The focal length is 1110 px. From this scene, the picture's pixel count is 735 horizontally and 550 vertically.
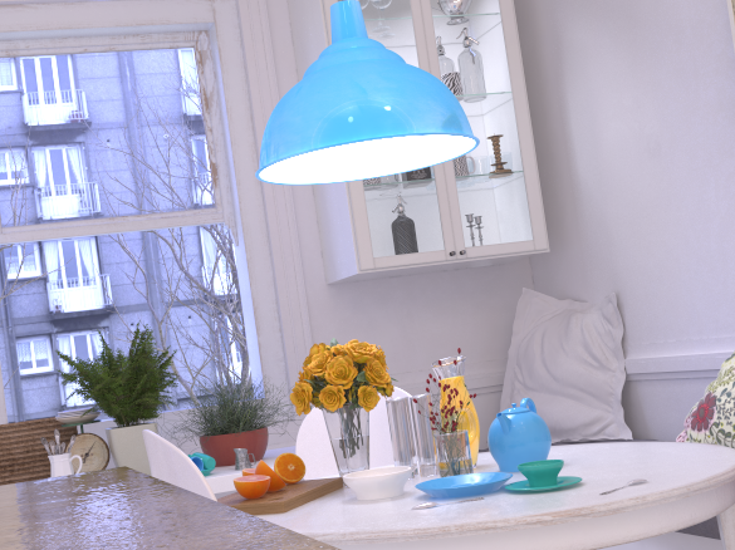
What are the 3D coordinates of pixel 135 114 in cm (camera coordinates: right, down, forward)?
(-96, -66, 457)

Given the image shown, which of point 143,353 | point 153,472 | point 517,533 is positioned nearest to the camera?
point 517,533

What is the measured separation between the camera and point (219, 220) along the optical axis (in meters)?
4.62

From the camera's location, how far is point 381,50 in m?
2.75

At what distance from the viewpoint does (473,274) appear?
15.9 feet

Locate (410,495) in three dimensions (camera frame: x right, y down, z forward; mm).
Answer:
(88, 455, 2294)

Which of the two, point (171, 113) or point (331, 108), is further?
point (171, 113)

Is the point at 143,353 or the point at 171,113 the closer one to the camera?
the point at 143,353

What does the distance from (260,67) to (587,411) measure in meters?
1.90

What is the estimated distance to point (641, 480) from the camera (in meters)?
2.05

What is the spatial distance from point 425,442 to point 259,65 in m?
2.45

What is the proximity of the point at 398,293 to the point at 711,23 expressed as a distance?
1.65 metres

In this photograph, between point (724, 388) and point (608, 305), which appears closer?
point (724, 388)

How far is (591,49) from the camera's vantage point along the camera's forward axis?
435 cm

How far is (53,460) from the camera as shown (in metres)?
3.33

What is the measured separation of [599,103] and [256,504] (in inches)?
102

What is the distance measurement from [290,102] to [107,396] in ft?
4.77

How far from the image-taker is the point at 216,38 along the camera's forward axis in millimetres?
4607

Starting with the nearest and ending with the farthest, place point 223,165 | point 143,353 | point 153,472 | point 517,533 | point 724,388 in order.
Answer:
point 517,533, point 153,472, point 724,388, point 143,353, point 223,165

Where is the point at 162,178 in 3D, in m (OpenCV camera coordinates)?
(-0.85, -0.40, 4.57)

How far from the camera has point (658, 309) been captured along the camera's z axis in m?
4.11

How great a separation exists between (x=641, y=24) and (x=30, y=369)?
4.86 m

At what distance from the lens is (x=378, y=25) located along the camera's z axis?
14.4ft
